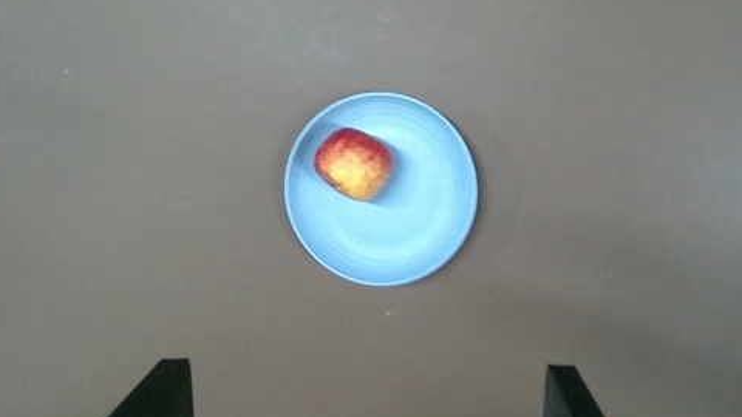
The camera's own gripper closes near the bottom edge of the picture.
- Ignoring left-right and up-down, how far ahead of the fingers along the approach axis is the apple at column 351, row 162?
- 38.2 centimeters.
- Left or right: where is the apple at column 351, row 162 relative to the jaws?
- That's left.
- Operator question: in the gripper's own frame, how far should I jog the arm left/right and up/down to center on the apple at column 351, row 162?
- You'd move 4.0 centimeters left and 3.9 centimeters up.
